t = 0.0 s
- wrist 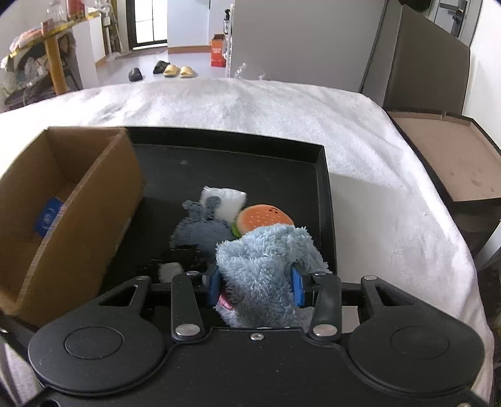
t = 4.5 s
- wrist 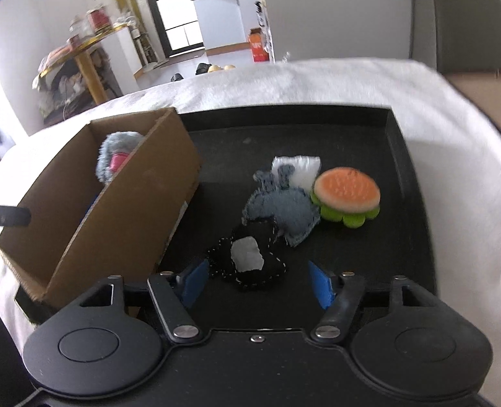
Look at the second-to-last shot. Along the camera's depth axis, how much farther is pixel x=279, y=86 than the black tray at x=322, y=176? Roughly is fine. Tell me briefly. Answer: 0.22 meters.
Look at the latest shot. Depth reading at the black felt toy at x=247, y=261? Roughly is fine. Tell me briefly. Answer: About 0.17 meters from the camera.
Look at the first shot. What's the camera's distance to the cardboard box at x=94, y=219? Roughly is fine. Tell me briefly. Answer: 0.16 meters or so.
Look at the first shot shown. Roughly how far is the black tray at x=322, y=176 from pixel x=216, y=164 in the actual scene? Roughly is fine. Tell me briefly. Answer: Roughly 0.14 meters.
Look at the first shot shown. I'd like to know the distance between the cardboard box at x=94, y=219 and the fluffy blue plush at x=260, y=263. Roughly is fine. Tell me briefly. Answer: ~0.15 meters
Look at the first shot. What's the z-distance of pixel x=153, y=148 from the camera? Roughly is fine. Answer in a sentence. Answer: That's 0.32 meters.
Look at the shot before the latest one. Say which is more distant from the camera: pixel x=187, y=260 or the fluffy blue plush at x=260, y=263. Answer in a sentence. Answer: I think pixel x=187, y=260.
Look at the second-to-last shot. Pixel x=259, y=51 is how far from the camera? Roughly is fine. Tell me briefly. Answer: Roughly 1.19 meters from the viewpoint.
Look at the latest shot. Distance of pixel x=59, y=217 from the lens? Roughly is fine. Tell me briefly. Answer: Roughly 0.22 meters.
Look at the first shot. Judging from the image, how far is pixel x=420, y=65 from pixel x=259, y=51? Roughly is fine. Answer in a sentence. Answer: That's roughly 1.00 meters.
